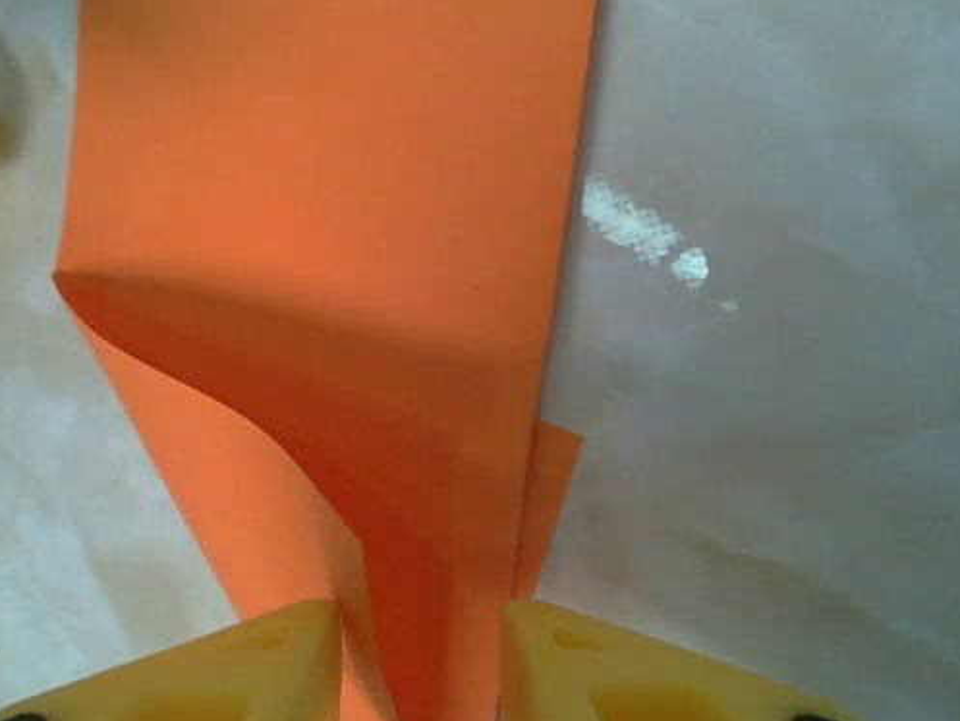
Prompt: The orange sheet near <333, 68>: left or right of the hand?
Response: Left.

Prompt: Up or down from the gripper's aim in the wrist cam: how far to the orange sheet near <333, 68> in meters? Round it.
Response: 0.06 meters up.

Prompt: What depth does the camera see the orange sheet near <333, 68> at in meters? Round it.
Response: 0.11 meters.

